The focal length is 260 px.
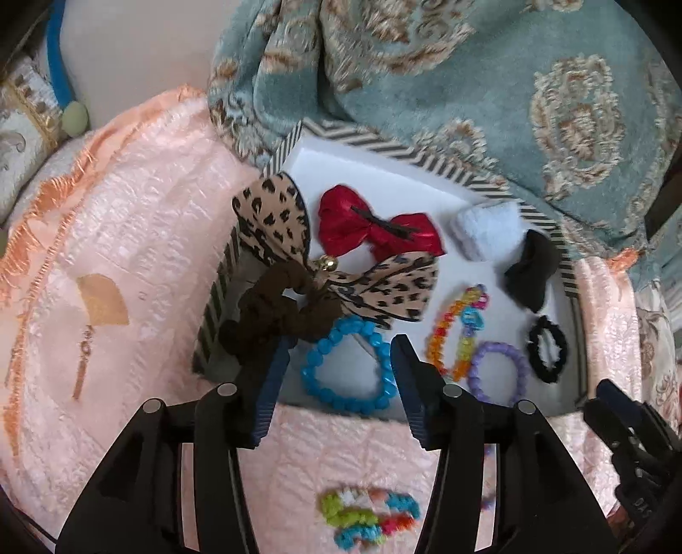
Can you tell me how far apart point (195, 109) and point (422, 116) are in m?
0.262

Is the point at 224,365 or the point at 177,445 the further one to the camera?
the point at 224,365

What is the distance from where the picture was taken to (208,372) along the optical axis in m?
0.123

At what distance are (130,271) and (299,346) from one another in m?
0.149

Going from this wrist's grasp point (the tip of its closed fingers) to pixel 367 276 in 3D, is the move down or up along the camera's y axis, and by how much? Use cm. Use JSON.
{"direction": "up", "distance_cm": 3.7}

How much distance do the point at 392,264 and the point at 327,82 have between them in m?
0.221

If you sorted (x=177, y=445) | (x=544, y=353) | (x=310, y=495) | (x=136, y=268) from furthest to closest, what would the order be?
(x=544, y=353), (x=136, y=268), (x=310, y=495), (x=177, y=445)

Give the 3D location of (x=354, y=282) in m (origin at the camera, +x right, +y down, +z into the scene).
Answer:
(0.011, 0.002, 0.164)

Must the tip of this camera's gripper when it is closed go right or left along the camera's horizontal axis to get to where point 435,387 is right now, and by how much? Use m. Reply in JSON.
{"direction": "right", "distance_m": 0.034}

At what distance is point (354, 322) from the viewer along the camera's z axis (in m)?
0.166

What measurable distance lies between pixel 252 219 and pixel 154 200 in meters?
0.124

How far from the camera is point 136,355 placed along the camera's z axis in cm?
13.7

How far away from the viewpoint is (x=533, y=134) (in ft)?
0.738

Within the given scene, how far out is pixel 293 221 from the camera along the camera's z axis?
0.156 m

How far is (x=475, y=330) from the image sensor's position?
0.192m

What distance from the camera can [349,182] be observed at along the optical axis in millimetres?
231

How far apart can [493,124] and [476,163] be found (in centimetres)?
5.7

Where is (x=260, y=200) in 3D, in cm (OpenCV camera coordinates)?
(-4.4, -4.4, 14.0)

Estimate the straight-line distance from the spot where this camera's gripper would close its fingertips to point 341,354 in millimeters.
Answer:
36

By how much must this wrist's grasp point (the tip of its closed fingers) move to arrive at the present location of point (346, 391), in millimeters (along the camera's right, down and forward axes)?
(6, 35, 23)

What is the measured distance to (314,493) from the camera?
11.8 cm

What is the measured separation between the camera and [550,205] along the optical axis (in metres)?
0.289

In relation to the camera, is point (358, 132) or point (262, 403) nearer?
point (262, 403)

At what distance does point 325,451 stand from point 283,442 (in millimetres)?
26

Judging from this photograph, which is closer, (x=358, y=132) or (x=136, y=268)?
(x=136, y=268)

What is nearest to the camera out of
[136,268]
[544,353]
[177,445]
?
[177,445]

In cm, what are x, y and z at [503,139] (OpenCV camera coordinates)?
(20.1, -17.0, 24.0)
